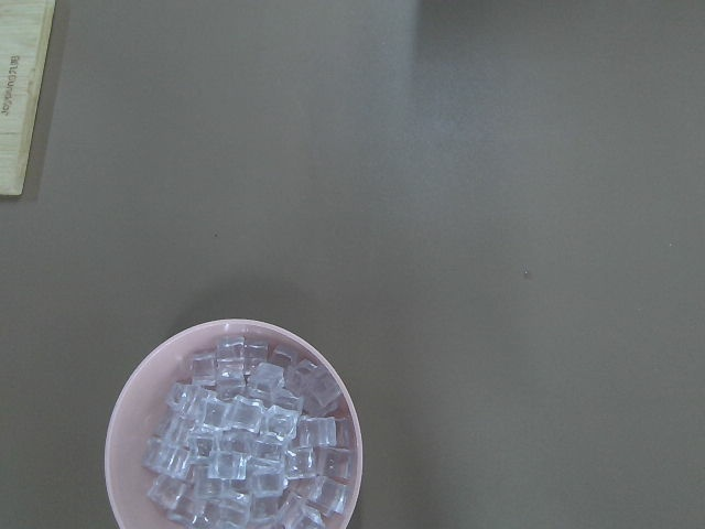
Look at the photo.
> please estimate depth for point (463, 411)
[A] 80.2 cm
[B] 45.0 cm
B
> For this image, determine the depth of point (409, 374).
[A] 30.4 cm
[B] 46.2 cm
B
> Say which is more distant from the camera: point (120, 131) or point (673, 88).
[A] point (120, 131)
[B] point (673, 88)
A
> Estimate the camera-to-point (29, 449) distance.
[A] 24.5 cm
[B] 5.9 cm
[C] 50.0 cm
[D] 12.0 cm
C
